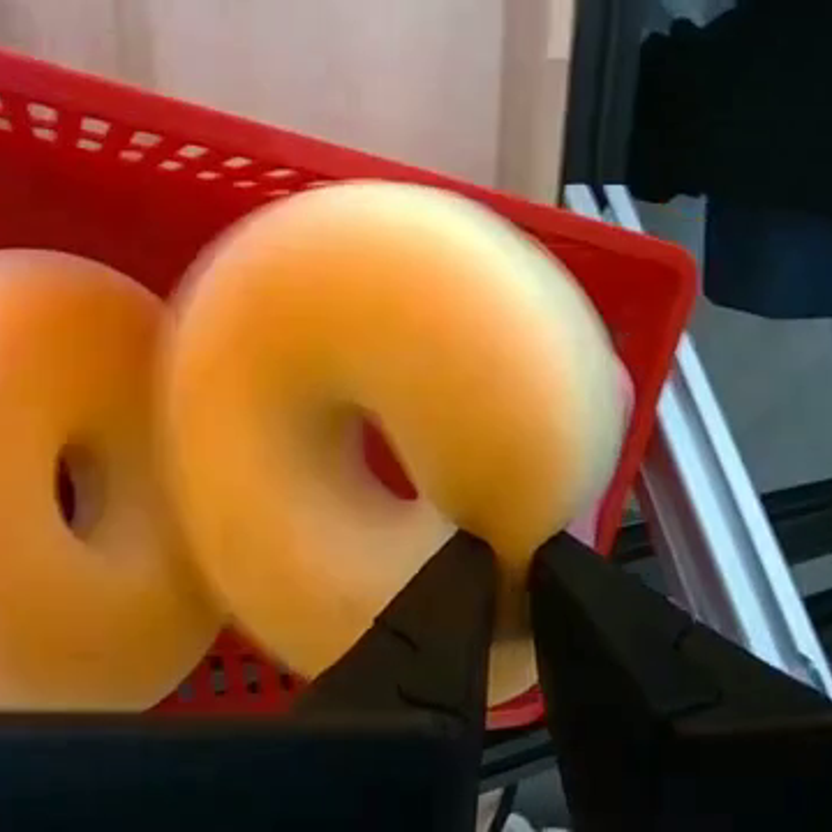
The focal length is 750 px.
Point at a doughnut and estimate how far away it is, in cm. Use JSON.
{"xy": [394, 428], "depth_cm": 10.4}
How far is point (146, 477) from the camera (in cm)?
12.3
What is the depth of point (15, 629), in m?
0.107
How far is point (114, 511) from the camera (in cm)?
12.2
